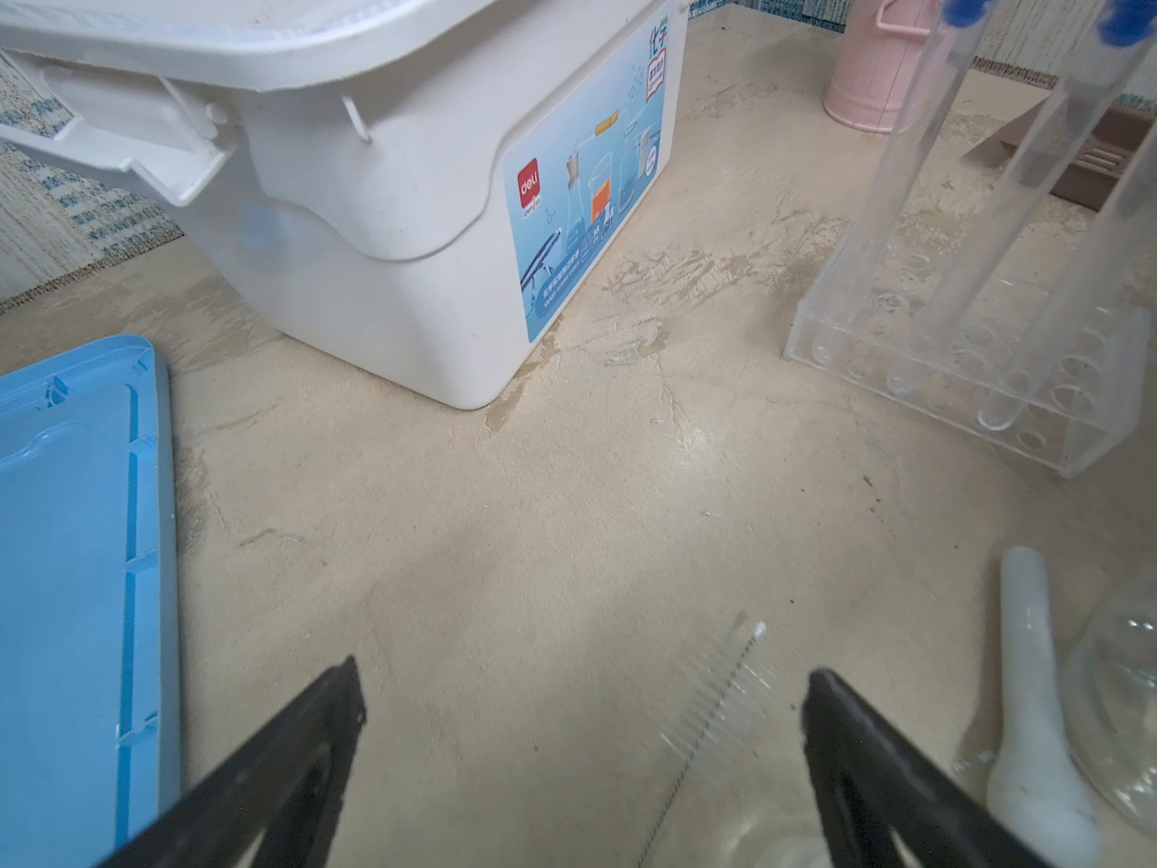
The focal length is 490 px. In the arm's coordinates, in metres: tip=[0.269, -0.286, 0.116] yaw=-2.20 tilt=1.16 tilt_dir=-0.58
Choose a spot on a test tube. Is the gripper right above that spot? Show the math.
Test tube: at (1111, 49)
Going straight down, the gripper lands at: (605, 768)
Gap right in the picture ~ 0.156 m
Gap up in the picture ~ 0.139 m
Picture right, in the arm's axes = (cos(yaw), sin(yaw)) = (cos(-2.20), sin(-2.20)) = (-0.589, -0.808)
Picture up, in the arm's axes = (-sin(yaw), cos(yaw)) = (0.808, -0.589)
Move = gap right * picture right + gap up * picture up = 0.156 * (-0.589, -0.808) + 0.139 * (0.808, -0.589) = (0.020, -0.208) m
New position = tip + move = (0.269, -0.286) + (0.020, -0.208) = (0.289, -0.494) m
Distance to move = sqrt(0.020**2 + (-0.208)**2) = 0.209 m
Lined up (within 0.02 m)? 0.209 >= 0.02, so no
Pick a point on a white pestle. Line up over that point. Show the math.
White pestle: at (1038, 797)
Going straight down, the gripper lands at: (605, 768)
Gap right in the picture ~ 0.125 m
Gap up in the picture ~ -0.010 m
Picture right, in the arm's axes = (cos(yaw), sin(yaw)) = (cos(-2.20), sin(-2.20)) = (-0.589, -0.808)
Picture up, in the arm's axes = (-sin(yaw), cos(yaw)) = (0.808, -0.589)
Move = gap right * picture right + gap up * picture up = 0.125 * (-0.589, -0.808) + (-0.010) * (0.808, -0.589) = (-0.082, -0.095) m
New position = tip + move = (0.269, -0.286) + (-0.082, -0.095) = (0.187, -0.381) m
Distance to move = sqrt((-0.082)**2 + (-0.095)**2) = 0.125 m
Lined up before the move (within 0.02 m)? 0.125 >= 0.02, so no
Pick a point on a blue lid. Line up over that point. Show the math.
Blue lid: at (45, 594)
Going straight down, the gripper lands at: (605, 768)
Gap right in the picture ~ -0.257 m
Gap up in the picture ~ 0.065 m
Picture right, in the arm's axes = (cos(yaw), sin(yaw)) = (cos(-2.20), sin(-2.20)) = (-0.589, -0.808)
Picture up, in the arm's axes = (-sin(yaw), cos(yaw)) = (0.808, -0.589)
Move = gap right * picture right + gap up * picture up = -0.257 * (-0.589, -0.808) + 0.065 * (0.808, -0.589) = (0.204, 0.169) m
New position = tip + move = (0.269, -0.286) + (0.204, 0.169) = (0.473, -0.117) m
Distance to move = sqrt(0.204**2 + 0.169**2) = 0.265 m
Lined up before the move (within 0.02 m)? 0.265 >= 0.02, so no
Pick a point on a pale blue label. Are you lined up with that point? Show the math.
Pale blue label: at (581, 167)
Going straight down, the gripper lands at: (605, 768)
Gap right in the picture ~ 0.002 m
Gap up in the picture ~ 0.232 m
Picture right, in the arm's axes = (cos(yaw), sin(yaw)) = (cos(-2.20), sin(-2.20)) = (-0.589, -0.808)
Picture up, in the arm's axes = (-sin(yaw), cos(yaw)) = (0.808, -0.589)
Move = gap right * picture right + gap up * picture up = 0.002 * (-0.589, -0.808) + 0.232 * (0.808, -0.589) = (0.186, -0.138) m
New position = tip + move = (0.269, -0.286) + (0.186, -0.138) = (0.455, -0.424) m
Distance to move = sqrt(0.186**2 + (-0.138)**2) = 0.232 m
Lined up (within 0.02 m)? 0.232 >= 0.02, so no
